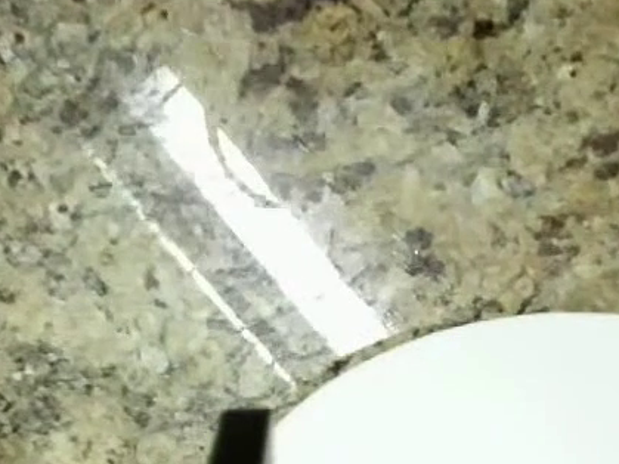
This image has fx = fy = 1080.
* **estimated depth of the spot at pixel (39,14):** 0.371m.
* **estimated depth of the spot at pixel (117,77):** 0.377m.
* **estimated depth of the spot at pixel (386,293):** 0.395m.
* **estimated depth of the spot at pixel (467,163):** 0.381m.
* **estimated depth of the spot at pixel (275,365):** 0.404m.
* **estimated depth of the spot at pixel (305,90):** 0.376m.
